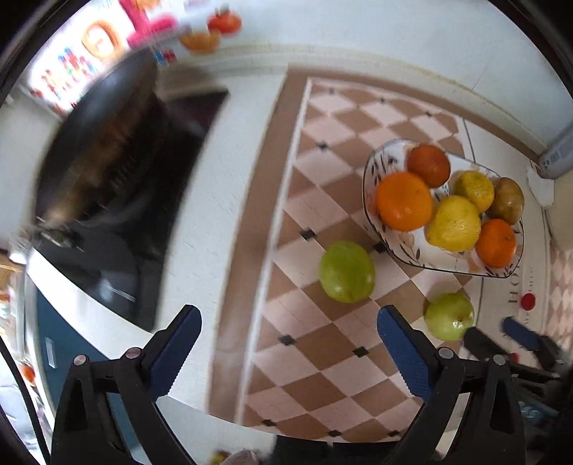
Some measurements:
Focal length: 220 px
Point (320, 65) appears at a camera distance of 28.7 centimetres.
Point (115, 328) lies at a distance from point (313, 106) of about 46.3 centimetres.
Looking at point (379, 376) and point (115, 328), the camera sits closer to point (379, 376).
